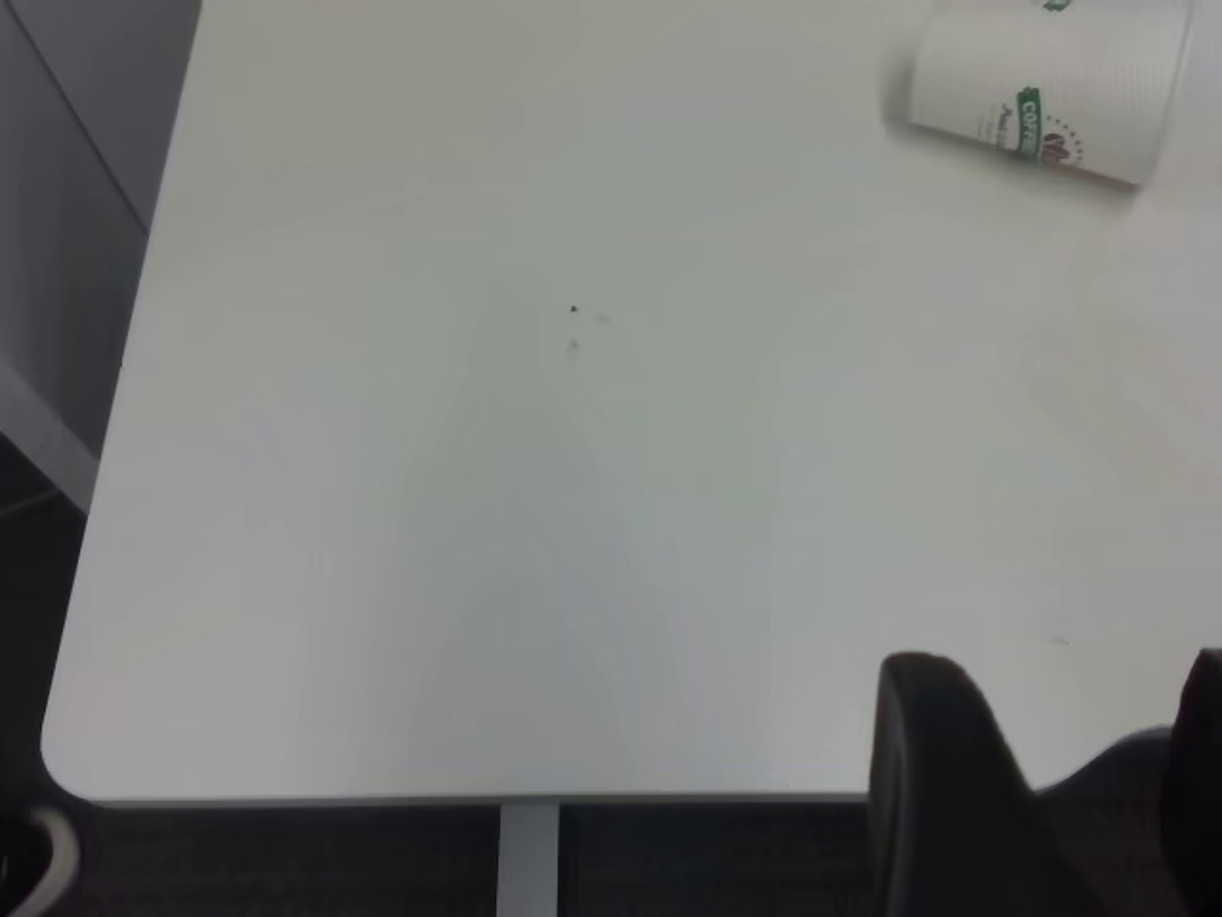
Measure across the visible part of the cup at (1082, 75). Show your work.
Real size ≈ 11.8 cm
Opposite edges: (921, 39), (1171, 96)
Apparent size = √((1171 - 921)² + (96 - 39)²) = 256 px
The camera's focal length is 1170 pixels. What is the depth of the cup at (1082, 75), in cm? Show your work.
Distance = focal length · real size / apparent size = 1170 · 11.8 / 256 = 53.9 cm
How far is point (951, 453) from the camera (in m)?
0.537
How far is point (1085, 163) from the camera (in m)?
0.586
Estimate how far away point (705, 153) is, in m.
0.616
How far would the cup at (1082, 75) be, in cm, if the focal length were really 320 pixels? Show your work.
Distance = focal length · real size / apparent size = 320 · 11.8 / 256 = 14.8 cm
